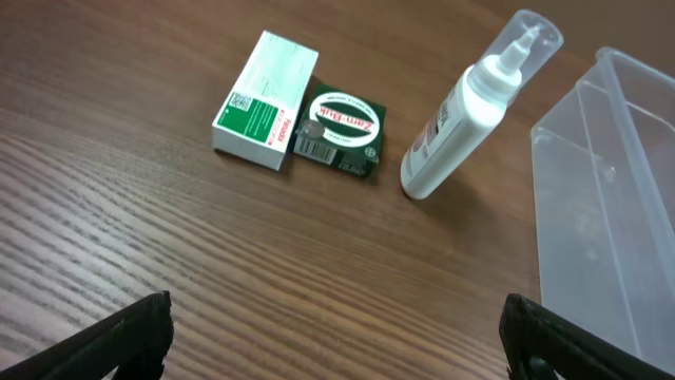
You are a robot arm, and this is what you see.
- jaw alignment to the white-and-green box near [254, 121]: Left 5.7 centimetres and up 1.1 centimetres.
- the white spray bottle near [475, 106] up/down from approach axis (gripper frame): Up 2.8 centimetres.
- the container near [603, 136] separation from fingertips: 26.9 centimetres.
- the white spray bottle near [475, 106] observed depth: 20.1 centimetres.
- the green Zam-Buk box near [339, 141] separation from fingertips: 17.0 centimetres.
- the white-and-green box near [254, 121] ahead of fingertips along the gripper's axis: 16.1 centimetres.
